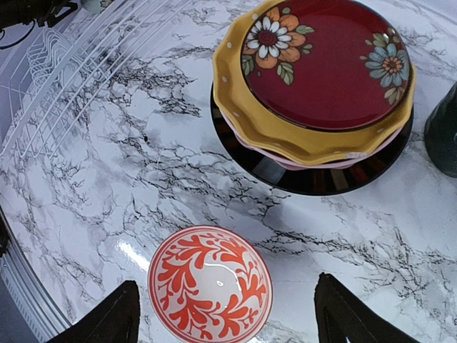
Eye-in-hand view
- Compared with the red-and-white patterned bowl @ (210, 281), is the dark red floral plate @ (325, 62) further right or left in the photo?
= right
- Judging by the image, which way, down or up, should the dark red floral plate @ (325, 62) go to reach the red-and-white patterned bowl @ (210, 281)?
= down
